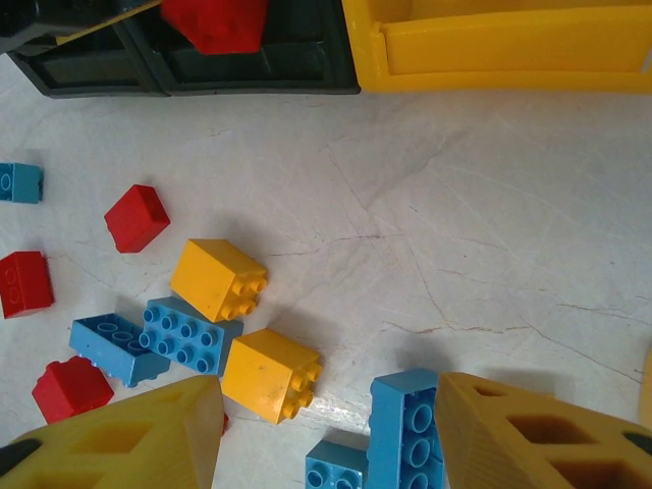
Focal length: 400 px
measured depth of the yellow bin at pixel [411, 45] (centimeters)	15.9
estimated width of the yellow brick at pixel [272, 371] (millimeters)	50
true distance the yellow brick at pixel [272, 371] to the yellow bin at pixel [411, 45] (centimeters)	16.1
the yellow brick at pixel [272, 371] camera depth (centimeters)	20.1
